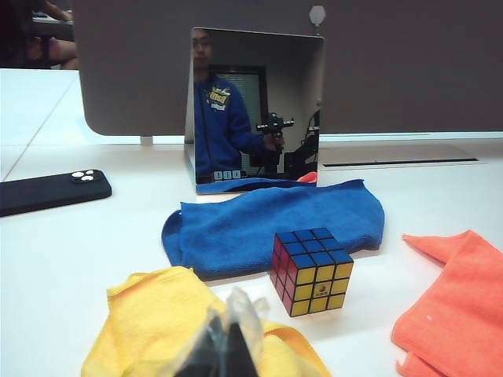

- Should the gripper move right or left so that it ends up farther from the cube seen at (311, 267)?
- Left.
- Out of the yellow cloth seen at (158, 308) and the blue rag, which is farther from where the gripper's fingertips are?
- The blue rag.
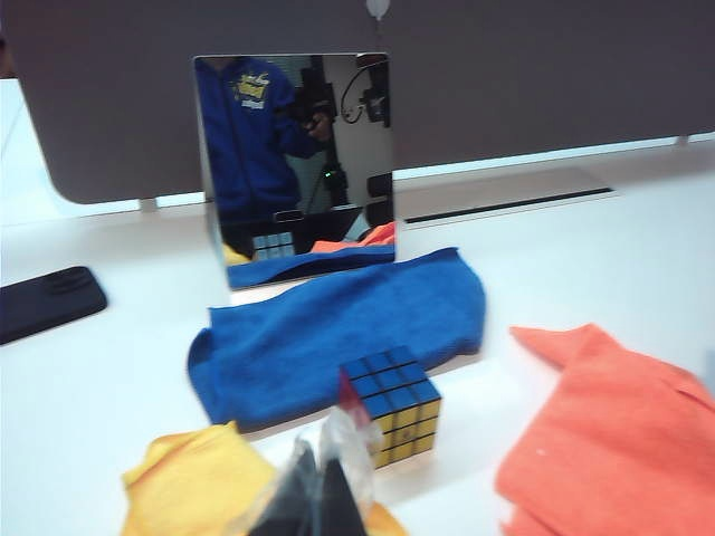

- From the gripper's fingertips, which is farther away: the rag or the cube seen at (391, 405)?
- The rag.
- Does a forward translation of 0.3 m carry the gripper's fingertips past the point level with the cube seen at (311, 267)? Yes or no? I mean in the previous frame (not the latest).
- Yes.
